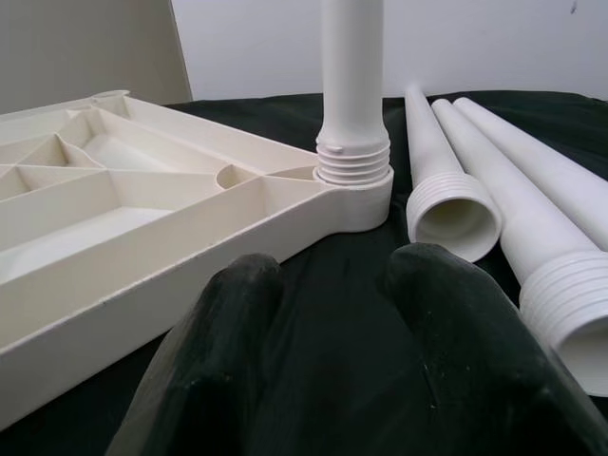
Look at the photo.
### whats closer to the camera the spot at pixel (x=415, y=304) or the spot at pixel (x=562, y=38)
The spot at pixel (x=415, y=304).

### distance the spot at pixel (x=327, y=232) and the spot at pixel (x=423, y=230)
About 5.6cm.

### How far back from the lens is the spot at pixel (x=589, y=124)?
About 36.8cm.

